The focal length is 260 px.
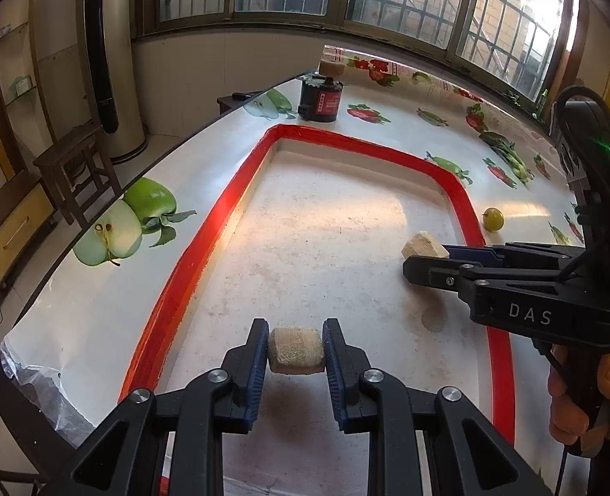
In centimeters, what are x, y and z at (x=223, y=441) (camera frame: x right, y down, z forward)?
(-3.9, 9.5, 9.8)

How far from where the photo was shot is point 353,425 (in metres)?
0.063

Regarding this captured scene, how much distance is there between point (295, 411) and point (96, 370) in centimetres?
11.7

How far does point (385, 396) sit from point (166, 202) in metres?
0.200

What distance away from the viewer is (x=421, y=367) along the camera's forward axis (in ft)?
0.453

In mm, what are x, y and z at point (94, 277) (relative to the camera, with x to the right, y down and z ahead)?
(-142, 19, 133)

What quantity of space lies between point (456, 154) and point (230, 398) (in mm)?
452

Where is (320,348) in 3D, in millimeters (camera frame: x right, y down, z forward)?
(7, 43, 107)

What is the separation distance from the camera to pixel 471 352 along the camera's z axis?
0.148 m

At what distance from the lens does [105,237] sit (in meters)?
0.149

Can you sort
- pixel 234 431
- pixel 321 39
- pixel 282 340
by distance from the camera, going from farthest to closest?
pixel 321 39 > pixel 282 340 > pixel 234 431

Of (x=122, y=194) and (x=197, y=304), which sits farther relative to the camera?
(x=122, y=194)

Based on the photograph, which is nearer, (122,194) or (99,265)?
(99,265)

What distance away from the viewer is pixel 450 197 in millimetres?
249

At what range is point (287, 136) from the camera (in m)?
0.257

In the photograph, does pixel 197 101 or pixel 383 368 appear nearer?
pixel 383 368

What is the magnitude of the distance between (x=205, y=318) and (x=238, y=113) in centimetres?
25.3

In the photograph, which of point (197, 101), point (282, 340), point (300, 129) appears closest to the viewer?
point (282, 340)

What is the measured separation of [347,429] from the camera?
0.208 feet

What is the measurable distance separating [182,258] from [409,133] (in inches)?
15.34

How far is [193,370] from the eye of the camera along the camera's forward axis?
119mm

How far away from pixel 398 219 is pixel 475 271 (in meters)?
0.116

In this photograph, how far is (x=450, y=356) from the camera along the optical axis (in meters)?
0.144
